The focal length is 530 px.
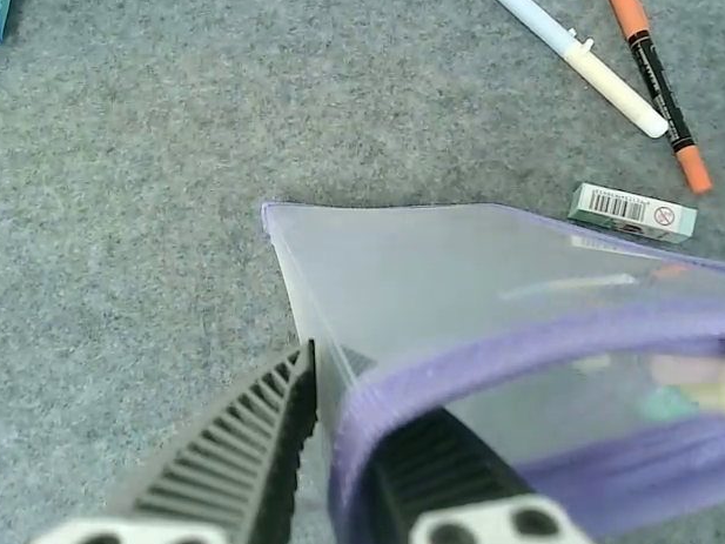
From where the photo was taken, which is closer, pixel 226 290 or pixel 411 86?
pixel 226 290

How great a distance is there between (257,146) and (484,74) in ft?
0.465

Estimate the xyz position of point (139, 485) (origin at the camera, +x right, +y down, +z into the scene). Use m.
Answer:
(-0.035, 0.034, 0.084)

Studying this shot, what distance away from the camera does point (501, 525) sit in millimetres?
72

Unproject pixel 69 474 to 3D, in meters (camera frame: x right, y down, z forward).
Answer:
(-0.152, 0.105, 0.276)

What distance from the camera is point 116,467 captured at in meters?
0.275

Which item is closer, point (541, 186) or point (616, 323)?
point (616, 323)

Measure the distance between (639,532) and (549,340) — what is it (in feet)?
0.729

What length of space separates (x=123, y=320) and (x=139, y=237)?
0.156 feet

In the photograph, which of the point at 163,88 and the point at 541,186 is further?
the point at 163,88

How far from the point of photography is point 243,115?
1.046 feet

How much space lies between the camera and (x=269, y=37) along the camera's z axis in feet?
1.085

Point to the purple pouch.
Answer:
(477, 281)

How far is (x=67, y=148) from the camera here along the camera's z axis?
1.050 feet

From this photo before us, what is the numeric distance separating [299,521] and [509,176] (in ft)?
0.706

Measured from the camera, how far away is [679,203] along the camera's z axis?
0.294 m

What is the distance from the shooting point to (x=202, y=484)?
85 millimetres

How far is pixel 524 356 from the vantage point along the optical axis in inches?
3.69
